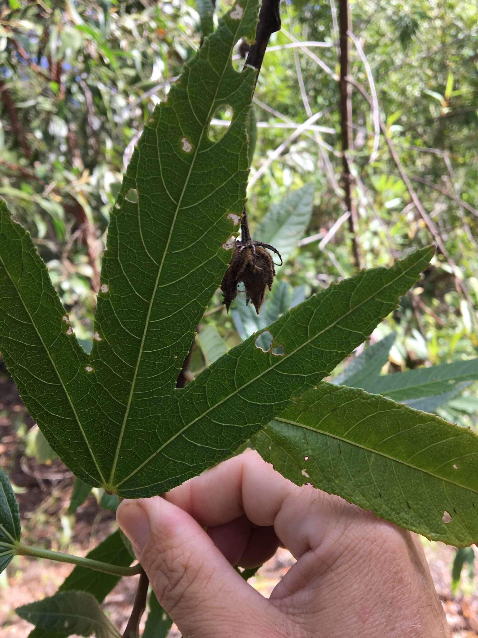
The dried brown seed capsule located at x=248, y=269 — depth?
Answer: About 229 mm.
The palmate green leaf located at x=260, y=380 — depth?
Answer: About 187 mm.
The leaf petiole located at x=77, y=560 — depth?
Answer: About 230 mm.
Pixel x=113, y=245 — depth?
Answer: About 178 mm.
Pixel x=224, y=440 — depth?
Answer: About 195 mm.
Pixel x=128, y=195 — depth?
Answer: About 173 mm.
